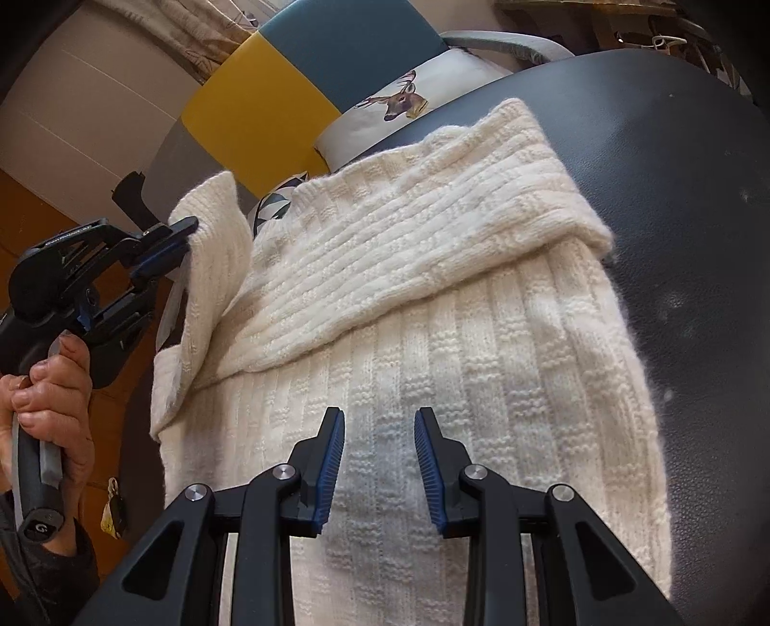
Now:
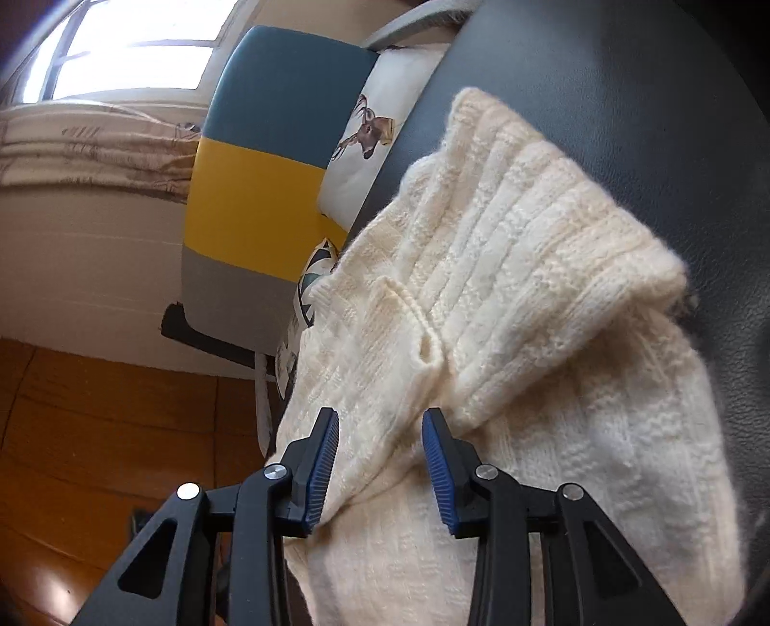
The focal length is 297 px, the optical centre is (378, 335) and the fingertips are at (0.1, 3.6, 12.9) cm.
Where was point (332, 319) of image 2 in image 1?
[308, 213]
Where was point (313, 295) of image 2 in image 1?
[298, 191]
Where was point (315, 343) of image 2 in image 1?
[278, 231]
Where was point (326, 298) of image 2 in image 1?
[312, 195]
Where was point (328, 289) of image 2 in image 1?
[318, 187]
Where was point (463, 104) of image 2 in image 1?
[509, 105]
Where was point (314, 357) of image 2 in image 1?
[272, 242]
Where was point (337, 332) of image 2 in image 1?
[308, 224]
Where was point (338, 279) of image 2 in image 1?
[333, 181]
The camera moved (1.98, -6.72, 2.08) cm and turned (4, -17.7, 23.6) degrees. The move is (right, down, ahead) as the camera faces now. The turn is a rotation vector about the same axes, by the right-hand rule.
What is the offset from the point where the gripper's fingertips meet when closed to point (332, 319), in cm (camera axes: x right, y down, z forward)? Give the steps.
Same point in image 1: (308, 213)
Lens distortion: too large to triangulate
Depth by eye ≈ 27.7 cm
Right of the camera = (x − centre x) × depth ÷ focal length = (332 − 378) × 27.7 ÷ 297 = -4.3 cm
Down from the camera = (y − centre y) × depth ÷ focal length = (319 − 335) × 27.7 ÷ 297 = -1.5 cm
Offset = (right, down, depth) − fingertips = (-4.3, -1.5, 27.7) − (0.1, 3.6, 12.9) = (-4.4, -5.1, 14.8) cm
Between the fingers? no
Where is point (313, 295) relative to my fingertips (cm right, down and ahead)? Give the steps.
Same point in image 1: (298, 191)
Lens distortion: too large to triangulate
Depth by eye ≈ 30.2 cm
Right of the camera ≈ -6.9 cm
Down from the camera ≈ -4.2 cm
Offset = (right, down, depth) − fingertips = (-6.9, -4.2, 30.2) − (0.1, 3.6, 12.9) = (-7.0, -7.8, 17.3) cm
Between the fingers? no
